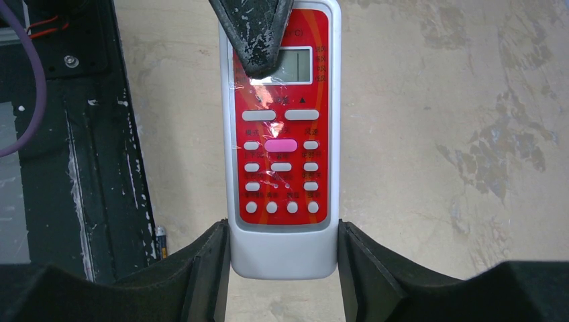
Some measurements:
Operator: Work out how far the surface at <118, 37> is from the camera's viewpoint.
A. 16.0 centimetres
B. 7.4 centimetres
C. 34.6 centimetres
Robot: C
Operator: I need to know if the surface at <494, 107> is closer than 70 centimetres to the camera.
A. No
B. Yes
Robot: B
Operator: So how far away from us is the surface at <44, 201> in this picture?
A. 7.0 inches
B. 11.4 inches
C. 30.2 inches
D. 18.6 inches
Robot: B
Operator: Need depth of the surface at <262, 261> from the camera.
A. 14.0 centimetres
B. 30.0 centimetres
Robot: A
